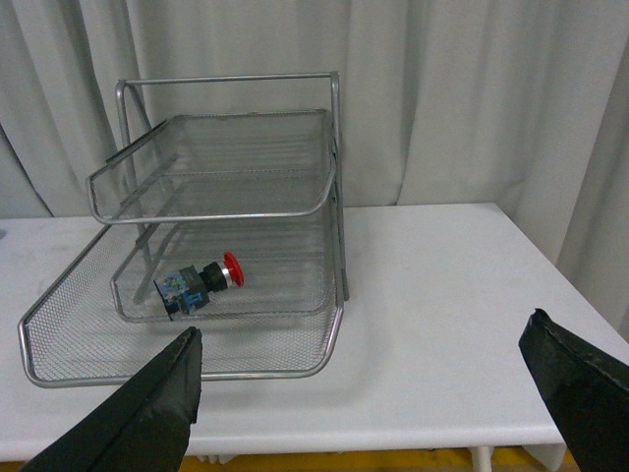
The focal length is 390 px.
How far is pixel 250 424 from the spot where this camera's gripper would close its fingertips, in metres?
0.30

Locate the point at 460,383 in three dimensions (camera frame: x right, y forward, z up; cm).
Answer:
(14.7, 39.3, -14.4)

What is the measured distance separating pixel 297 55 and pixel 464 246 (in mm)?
389

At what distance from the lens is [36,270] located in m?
0.59

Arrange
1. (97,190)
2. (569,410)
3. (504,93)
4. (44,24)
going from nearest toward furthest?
1. (569,410)
2. (97,190)
3. (44,24)
4. (504,93)

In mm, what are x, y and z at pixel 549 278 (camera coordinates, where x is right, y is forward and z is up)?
(326, 539, -53)

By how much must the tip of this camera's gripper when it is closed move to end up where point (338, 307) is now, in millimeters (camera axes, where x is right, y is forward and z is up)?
(11, 206, -30)

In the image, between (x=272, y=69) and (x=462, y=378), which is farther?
(x=272, y=69)

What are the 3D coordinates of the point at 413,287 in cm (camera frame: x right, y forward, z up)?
(13.2, 52.6, -6.3)

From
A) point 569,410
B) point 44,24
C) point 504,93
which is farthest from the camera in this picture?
point 504,93

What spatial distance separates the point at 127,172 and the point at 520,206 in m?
0.64

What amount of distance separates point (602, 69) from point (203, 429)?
67.6 centimetres

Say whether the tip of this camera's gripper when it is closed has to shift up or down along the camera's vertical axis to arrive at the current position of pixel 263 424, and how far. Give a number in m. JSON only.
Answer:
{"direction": "down", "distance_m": 0.147}

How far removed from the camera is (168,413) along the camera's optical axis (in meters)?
0.08

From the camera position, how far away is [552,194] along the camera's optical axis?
63.8 centimetres

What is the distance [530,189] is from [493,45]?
0.25m

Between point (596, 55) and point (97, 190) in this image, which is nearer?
point (97, 190)

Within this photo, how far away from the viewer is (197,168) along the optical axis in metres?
0.67

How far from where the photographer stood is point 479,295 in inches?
20.12

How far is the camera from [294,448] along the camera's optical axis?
0.35 m

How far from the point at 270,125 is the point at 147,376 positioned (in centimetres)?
60.0

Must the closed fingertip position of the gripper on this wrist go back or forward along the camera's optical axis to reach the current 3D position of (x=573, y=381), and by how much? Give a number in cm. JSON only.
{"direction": "back", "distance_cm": 1.9}

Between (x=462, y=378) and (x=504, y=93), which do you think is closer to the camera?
(x=462, y=378)

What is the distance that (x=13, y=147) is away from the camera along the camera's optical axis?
0.65 metres

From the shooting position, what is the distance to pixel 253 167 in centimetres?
67.4

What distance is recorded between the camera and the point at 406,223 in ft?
2.21

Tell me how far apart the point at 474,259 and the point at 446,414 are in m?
0.28
